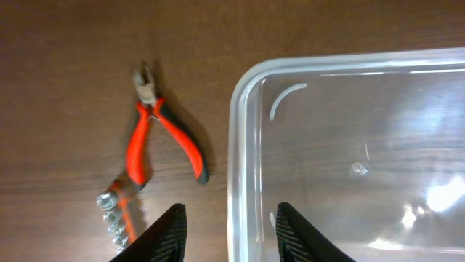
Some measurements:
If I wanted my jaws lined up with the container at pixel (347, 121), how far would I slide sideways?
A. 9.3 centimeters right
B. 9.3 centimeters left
A
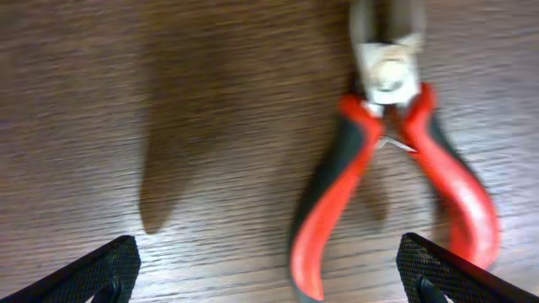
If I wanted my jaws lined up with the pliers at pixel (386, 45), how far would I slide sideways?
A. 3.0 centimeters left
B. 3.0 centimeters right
B
